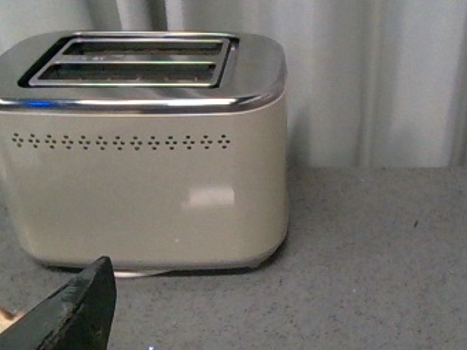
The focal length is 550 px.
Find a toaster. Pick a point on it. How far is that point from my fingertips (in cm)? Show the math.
Where the fingertips would meet: pixel (326, 272), depth ~ 10.0 cm
Toaster: pixel (138, 143), depth ~ 41.9 cm
Forward = object depth - fingertip depth = 41.9 - 10.0 = 31.9 cm
Right of the fingertips ~ -11.9 cm
Down from the fingertips ~ -2.7 cm
Straight-line distance = sqrt(forward**2 + right**2 + down**2) = sqrt(31.9**2 + (-11.9)**2 + (-2.7)**2) = 34.2 cm
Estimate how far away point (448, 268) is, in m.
0.512
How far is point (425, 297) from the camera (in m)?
0.479
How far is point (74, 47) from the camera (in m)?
0.502
